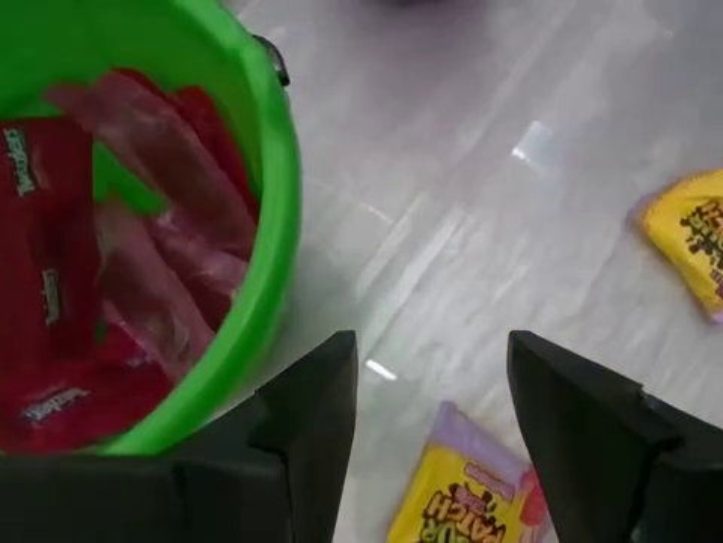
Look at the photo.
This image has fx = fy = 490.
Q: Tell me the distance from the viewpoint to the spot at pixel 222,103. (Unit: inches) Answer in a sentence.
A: The distance from the camera to the spot at pixel 222,103 is 7 inches.
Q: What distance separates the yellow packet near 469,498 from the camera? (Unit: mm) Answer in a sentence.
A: Looking through the camera, the yellow packet near 469,498 is about 205 millimeters away.
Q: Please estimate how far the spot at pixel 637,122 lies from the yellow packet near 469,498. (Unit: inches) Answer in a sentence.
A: Taking depth into account, the spot at pixel 637,122 and the yellow packet near 469,498 are 9 inches apart.
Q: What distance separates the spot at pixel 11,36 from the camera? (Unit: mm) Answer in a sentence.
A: The depth of the spot at pixel 11,36 is 172 millimeters.
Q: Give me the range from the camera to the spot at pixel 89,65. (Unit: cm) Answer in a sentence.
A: In camera coordinates, the spot at pixel 89,65 has a depth of 18 centimeters.
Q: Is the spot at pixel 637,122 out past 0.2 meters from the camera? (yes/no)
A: Yes
